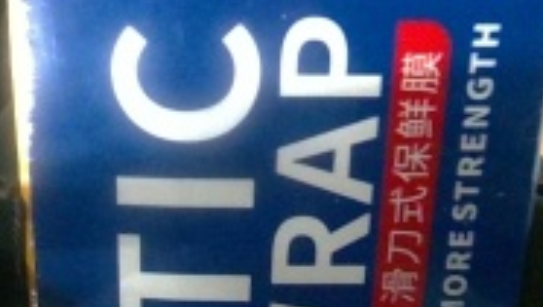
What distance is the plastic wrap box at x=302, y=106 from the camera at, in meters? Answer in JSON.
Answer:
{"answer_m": 0.067}
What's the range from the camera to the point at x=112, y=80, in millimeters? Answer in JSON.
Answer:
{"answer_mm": 64}
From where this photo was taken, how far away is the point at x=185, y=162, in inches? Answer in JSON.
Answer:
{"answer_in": 2.7}
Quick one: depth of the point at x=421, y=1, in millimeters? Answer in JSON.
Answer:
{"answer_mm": 65}
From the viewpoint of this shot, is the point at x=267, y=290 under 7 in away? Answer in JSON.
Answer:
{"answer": true}
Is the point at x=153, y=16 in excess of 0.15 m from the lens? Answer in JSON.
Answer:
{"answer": false}
